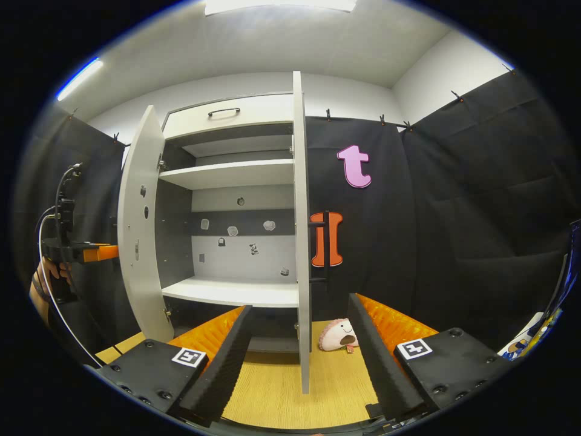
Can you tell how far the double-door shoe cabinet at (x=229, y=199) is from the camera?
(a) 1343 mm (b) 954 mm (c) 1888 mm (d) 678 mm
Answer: d
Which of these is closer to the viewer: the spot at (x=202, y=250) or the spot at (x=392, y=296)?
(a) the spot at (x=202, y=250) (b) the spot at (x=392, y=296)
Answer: a
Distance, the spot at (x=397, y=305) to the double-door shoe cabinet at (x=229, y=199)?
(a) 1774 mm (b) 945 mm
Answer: b
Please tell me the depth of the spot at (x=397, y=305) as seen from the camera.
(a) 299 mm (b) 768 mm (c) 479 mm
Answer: b
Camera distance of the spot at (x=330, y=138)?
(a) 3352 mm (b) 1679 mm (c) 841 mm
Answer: c
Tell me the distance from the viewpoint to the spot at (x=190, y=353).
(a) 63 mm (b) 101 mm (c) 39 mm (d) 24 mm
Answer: a
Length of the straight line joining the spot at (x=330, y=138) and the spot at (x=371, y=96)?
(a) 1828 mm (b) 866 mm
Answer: b
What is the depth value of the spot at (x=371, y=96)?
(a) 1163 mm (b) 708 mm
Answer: a
